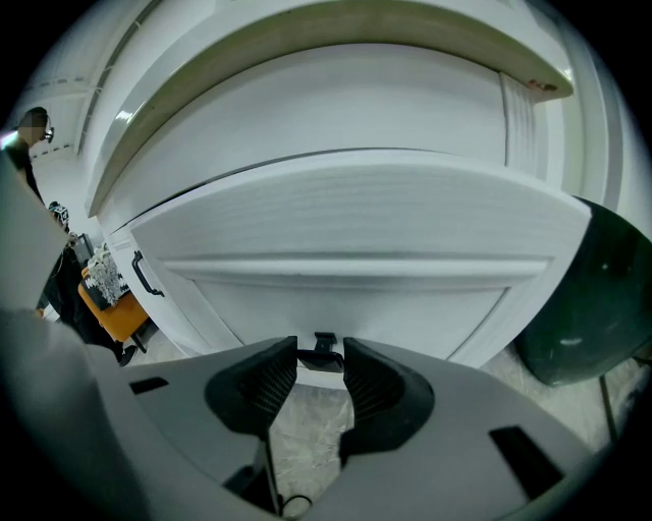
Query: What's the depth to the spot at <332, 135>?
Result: It's 3.4 inches away.
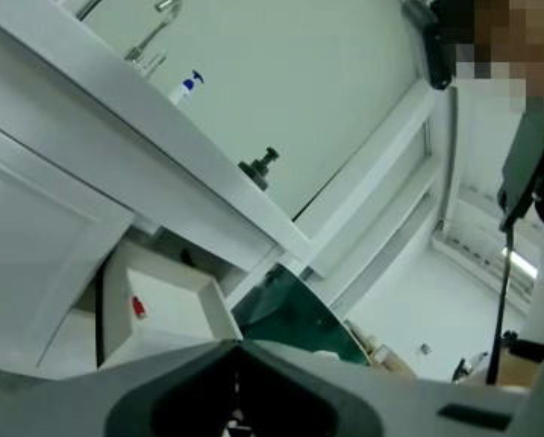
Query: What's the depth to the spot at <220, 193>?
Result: It's 12.3 inches away.
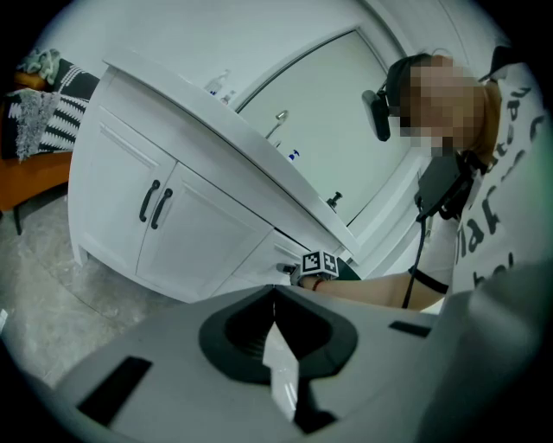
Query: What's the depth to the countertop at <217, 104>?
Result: It's 6.7 inches away.
